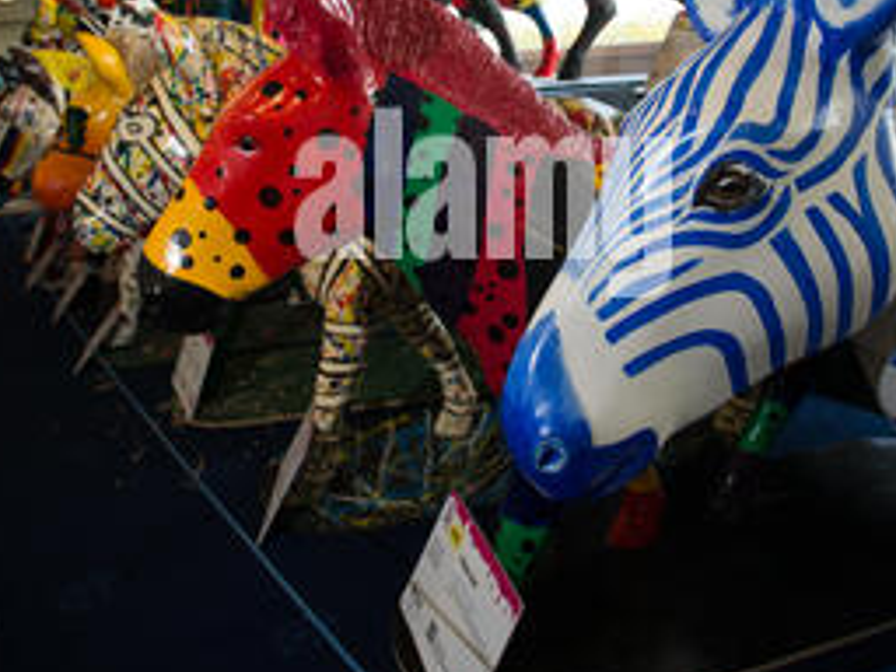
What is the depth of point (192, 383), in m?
1.666
